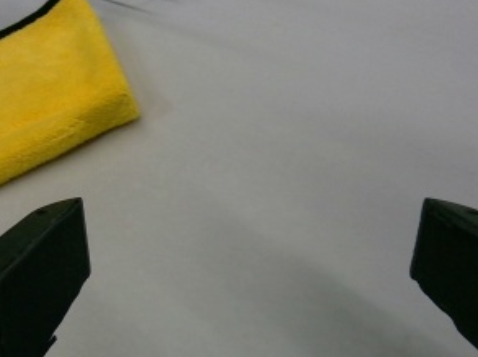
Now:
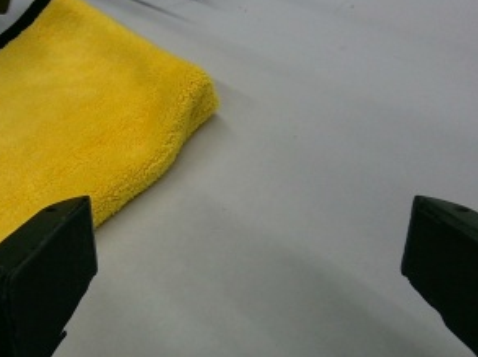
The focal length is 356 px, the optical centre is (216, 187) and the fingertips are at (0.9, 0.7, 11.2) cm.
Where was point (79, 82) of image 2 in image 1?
[51, 67]
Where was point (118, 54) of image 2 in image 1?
[85, 52]
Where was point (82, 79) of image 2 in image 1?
[55, 65]
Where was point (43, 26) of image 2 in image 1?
[53, 17]
